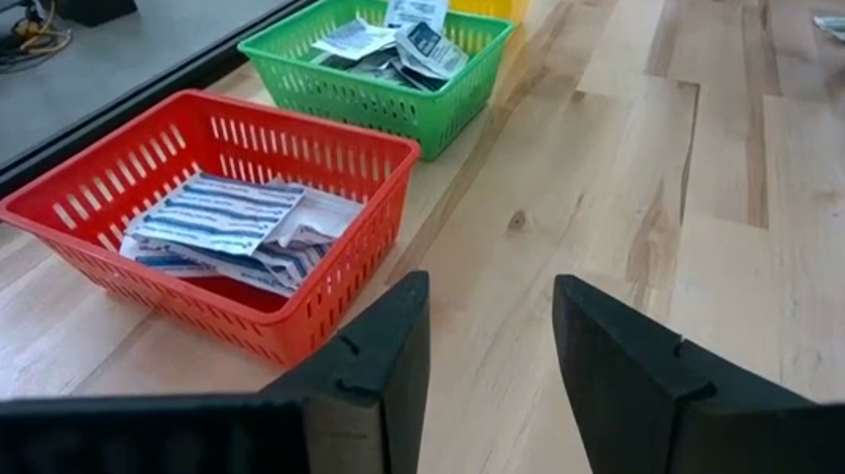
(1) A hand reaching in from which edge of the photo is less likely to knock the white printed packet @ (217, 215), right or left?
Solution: right
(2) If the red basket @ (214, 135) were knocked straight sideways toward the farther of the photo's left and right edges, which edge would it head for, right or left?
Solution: right
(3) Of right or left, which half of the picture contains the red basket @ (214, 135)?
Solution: left
